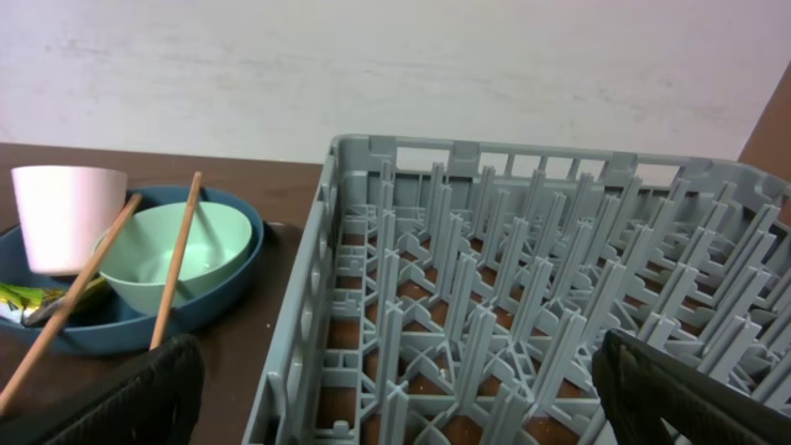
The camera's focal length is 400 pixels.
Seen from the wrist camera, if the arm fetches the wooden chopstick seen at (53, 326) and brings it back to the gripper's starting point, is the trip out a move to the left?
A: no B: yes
B: yes
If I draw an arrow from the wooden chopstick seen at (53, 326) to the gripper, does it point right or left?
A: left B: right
B: right
